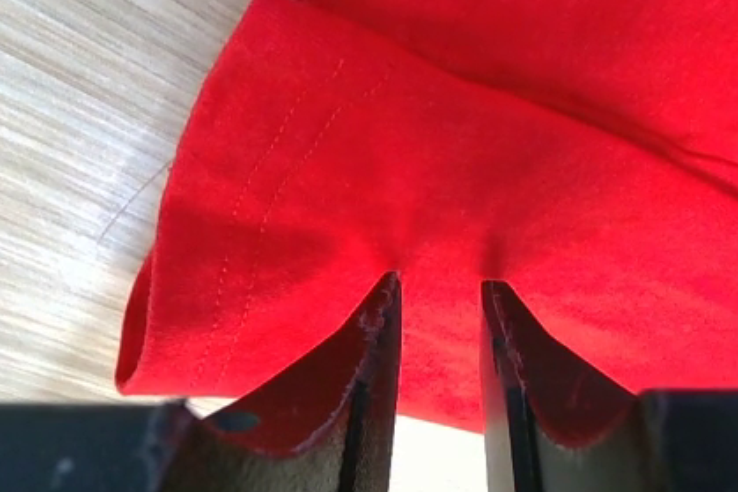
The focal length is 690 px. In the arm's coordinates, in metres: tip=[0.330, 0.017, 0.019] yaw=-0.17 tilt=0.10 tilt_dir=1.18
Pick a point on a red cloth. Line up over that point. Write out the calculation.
Red cloth: at (659, 55)
Spot straight below the gripper: (443, 276)
Offset right in the image ≈ 0.036 m
Offset up in the image ≈ 0.057 m
Image right, in the arm's axes = (cos(yaw), sin(yaw)) = (cos(-0.17), sin(-0.17)) = (0.986, -0.169)
Image up, in the arm's axes = (-sin(yaw), cos(yaw)) = (0.169, 0.986)
Move = offset right × image right + offset up × image up = 0.036 × (0.986, -0.169) + 0.057 × (0.169, 0.986) = (0.045, 0.050) m
Goal = tip + move = (0.330, 0.017) + (0.045, 0.050) = (0.375, 0.067) m
Distance to move = √(0.045² + 0.050²) = 0.067 m
Lined up before the move (within 0.02 m)? 0.067 ≥ 0.02, so no
